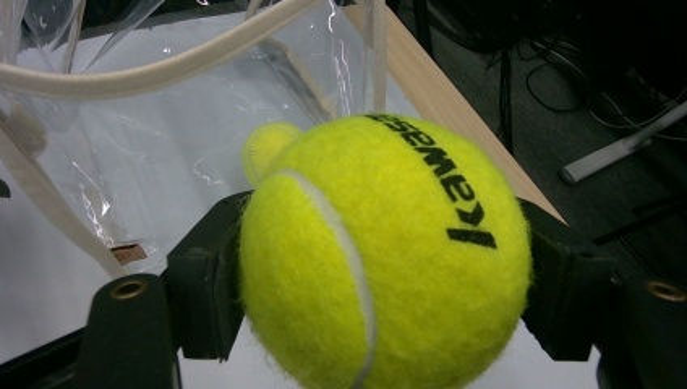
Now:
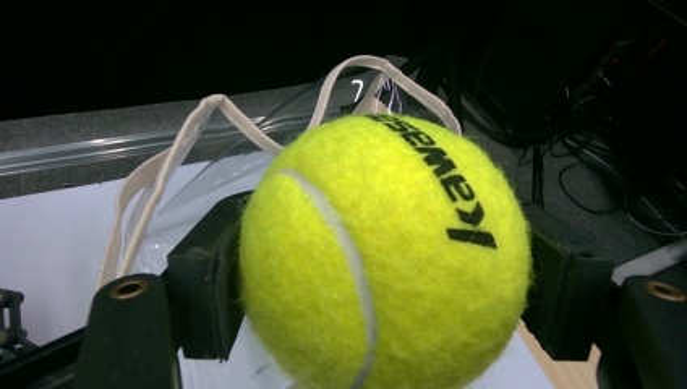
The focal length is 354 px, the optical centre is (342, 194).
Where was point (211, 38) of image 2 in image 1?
out of view
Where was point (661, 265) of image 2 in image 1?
[618, 156]
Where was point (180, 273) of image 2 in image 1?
on the gripper
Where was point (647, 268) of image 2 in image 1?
[605, 160]
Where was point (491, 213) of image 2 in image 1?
on the gripper
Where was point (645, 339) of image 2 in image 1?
on the gripper
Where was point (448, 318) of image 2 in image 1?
moved
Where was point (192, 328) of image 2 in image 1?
on the gripper
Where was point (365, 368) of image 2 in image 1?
moved
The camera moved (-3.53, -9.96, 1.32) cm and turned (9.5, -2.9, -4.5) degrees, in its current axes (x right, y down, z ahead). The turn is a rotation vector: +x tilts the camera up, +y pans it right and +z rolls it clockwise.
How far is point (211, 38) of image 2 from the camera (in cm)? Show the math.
In image 1: out of view, so can't triangulate
Depth ≈ 112.2 cm
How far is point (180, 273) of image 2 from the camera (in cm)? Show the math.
In image 1: it moves with the camera, so can't triangulate
Depth ≈ 6.9 cm
